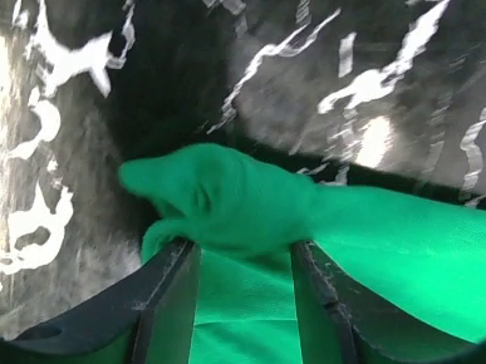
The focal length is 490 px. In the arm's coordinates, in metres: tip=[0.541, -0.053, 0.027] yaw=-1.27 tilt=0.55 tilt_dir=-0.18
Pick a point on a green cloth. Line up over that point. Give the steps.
Green cloth: pixel (479, 274)
Where the gripper would land: (244, 247)
Error right in the picture ≈ 0.093 m
Error up in the picture ≈ -0.026 m
Picture right, in the arm's axes = (cos(yaw), sin(yaw)) = (cos(-1.27), sin(-1.27)) = (0.296, -0.955)
Picture up, in the arm's axes = (-sin(yaw), cos(yaw)) = (0.955, 0.296)
Move = error right × picture right + error up × picture up = 0.093 × (0.296, -0.955) + (-0.026) × (0.955, 0.296) = (0.003, -0.097) m
Target = tip + move = (0.541, -0.053) + (0.003, -0.097) = (0.544, -0.150) m
Distance to move = √(0.003² + (-0.097)²) = 0.097 m
Already lined up (within 0.02 m)? 0.097 ≥ 0.02, so no
